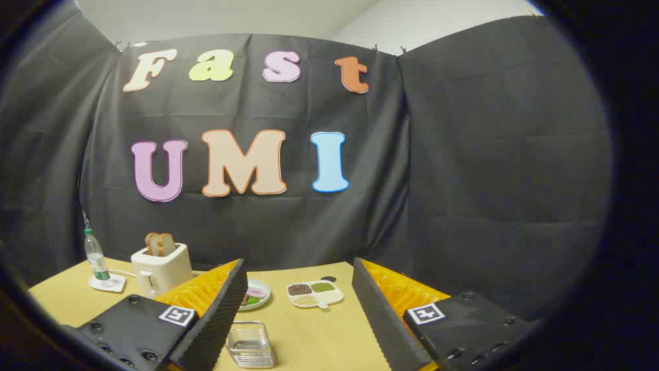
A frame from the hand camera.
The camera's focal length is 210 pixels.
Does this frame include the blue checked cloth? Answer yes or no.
No
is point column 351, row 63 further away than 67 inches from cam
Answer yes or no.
No
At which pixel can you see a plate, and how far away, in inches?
column 255, row 294, 20.9 inches
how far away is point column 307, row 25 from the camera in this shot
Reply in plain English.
About 63.2 inches.
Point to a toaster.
column 161, row 267
